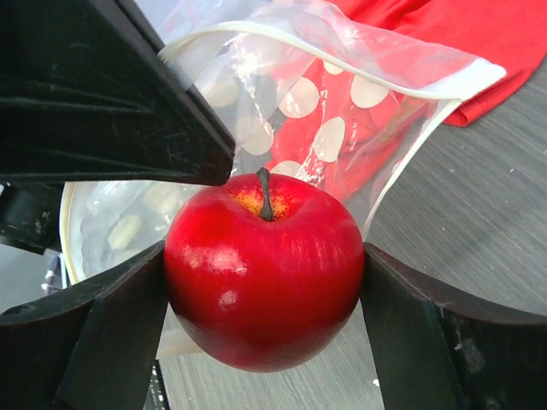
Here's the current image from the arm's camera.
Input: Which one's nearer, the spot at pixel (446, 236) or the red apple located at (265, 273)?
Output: red apple located at (265, 273)
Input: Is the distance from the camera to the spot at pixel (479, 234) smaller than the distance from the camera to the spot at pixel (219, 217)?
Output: Nope
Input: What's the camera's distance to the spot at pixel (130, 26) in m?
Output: 0.089
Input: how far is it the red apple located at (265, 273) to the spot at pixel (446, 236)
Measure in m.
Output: 0.223
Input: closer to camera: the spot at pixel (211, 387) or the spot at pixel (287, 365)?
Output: spot at pixel (287, 365)
